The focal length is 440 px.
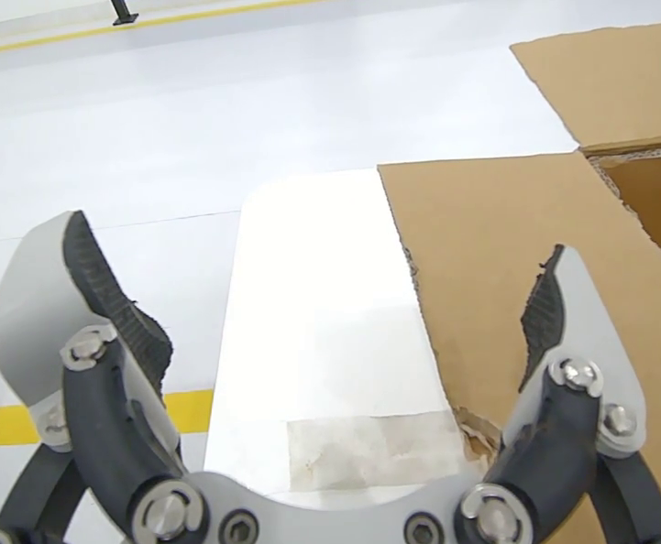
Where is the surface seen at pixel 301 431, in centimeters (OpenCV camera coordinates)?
(-2.2, 11.7, 33.5)

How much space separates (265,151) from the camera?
1.581 meters

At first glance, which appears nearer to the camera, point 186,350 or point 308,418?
point 308,418

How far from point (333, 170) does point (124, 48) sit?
1641mm

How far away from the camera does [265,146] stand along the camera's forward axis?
1.595m

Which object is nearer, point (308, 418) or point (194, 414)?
point (308, 418)

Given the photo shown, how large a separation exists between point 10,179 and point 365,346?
1821 mm

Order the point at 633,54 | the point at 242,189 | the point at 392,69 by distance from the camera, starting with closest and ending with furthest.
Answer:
the point at 633,54 → the point at 242,189 → the point at 392,69

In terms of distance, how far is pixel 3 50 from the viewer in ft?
7.893

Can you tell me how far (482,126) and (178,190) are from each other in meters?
1.111

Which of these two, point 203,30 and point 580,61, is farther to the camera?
point 203,30

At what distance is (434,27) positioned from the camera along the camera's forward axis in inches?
81.96

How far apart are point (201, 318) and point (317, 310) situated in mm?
845

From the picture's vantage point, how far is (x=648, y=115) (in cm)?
25.9

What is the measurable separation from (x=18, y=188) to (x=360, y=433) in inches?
69.92

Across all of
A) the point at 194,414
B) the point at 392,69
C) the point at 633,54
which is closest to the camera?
the point at 633,54

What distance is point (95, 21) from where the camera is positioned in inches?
99.74

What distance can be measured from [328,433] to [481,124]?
151.8cm

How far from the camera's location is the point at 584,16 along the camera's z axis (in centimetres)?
203.8

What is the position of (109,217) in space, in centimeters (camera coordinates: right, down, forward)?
(-73.5, -18.0, 143.3)

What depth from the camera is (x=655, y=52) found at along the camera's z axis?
11.60 inches

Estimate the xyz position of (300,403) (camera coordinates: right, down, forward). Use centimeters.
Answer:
(-2.3, 10.0, 34.7)

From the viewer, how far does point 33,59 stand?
228.9 cm
